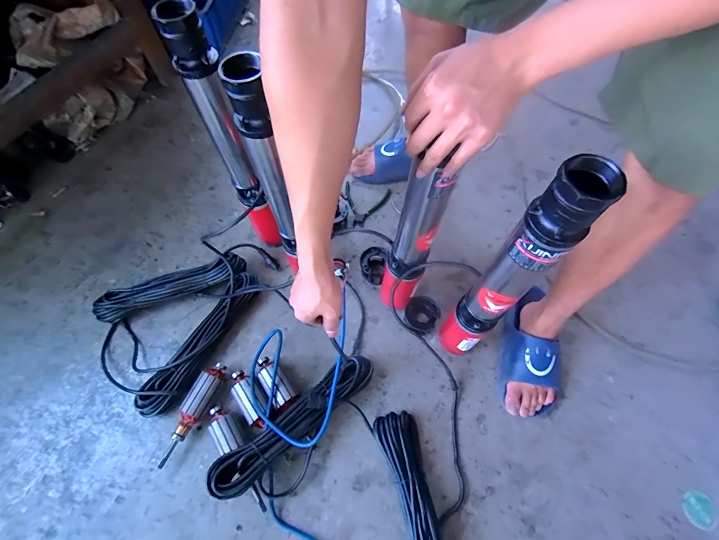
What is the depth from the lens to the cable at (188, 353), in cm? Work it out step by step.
Opposite edges: (244, 259), (134, 406)
True size parallel to the image plane ≈ 41.6 cm
Size in pixels = √((244 - 134)² + (406 - 259)²) = 184 px
Focal length ≈ 350 px
Depth = focal length × true size / size in pixels = 350 × 41.6 / 184 = 79.1 cm
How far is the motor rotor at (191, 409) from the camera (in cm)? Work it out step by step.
Opposite edges: (220, 363), (157, 467)
True size parallel to the image plane ≈ 24.3 cm
Size in pixels = √((220 - 157)² + (467 - 363)²) = 122 px
Depth = focal length × true size / size in pixels = 350 × 24.3 / 122 = 69.7 cm
